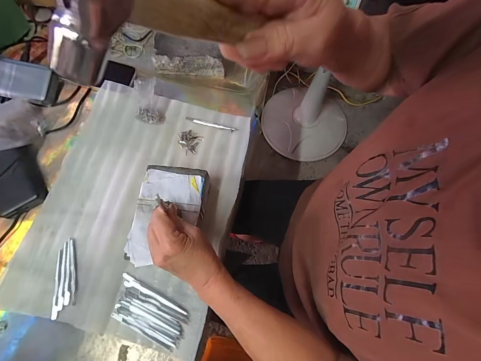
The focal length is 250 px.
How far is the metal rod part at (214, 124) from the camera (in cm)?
50.9
